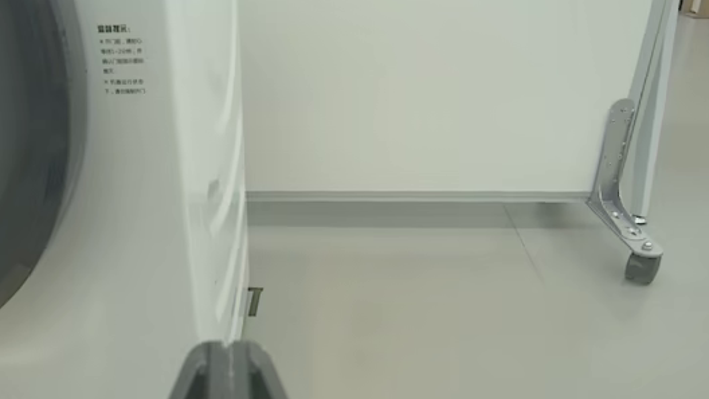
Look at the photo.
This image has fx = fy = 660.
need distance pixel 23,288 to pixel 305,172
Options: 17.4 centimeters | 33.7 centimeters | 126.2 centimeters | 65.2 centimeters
65.2 centimeters
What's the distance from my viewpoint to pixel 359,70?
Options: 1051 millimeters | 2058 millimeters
1051 millimeters
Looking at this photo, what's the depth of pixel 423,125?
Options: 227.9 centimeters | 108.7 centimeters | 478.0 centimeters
108.7 centimeters
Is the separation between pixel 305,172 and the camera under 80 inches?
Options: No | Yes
Yes
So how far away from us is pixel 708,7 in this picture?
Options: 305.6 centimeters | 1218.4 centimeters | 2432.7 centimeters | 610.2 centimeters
305.6 centimeters
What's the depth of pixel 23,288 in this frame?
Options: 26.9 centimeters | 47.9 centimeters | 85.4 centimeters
47.9 centimeters
